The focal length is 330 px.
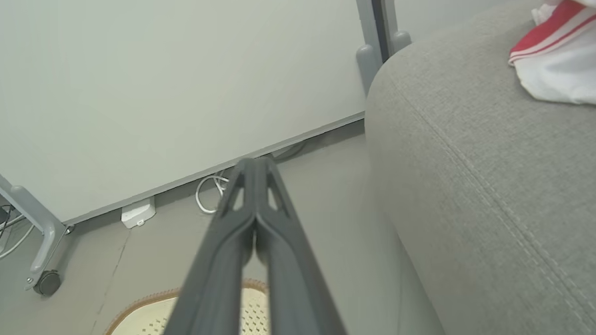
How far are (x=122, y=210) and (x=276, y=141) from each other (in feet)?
1.849

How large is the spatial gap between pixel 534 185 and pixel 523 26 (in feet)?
0.692

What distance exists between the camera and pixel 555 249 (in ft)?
0.670

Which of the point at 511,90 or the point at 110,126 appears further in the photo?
the point at 110,126

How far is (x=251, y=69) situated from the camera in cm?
71.2

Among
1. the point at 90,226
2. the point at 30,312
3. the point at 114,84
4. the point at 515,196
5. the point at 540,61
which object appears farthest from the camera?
the point at 90,226

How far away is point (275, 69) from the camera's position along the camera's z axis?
72.1 cm

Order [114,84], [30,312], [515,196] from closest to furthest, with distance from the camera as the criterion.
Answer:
[515,196] → [114,84] → [30,312]

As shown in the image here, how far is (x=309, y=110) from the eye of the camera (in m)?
0.799

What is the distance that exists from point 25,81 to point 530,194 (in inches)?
34.47

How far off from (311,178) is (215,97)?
307mm

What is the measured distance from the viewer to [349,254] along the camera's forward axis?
64.5 centimetres

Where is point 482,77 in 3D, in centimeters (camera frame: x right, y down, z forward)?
(17.1, -8.4, 31.9)

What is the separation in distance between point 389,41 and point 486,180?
1.840 ft

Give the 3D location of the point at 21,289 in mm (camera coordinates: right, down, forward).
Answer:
(-798, 357, 851)

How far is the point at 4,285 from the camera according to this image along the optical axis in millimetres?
884

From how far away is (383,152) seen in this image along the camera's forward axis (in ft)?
1.378

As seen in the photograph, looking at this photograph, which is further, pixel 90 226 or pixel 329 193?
pixel 90 226

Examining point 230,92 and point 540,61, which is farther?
point 230,92

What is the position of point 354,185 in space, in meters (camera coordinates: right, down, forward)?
(0.126, 0.041, 0.771)

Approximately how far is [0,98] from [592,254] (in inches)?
38.08

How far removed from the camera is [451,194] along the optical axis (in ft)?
0.923

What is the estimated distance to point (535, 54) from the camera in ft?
0.938
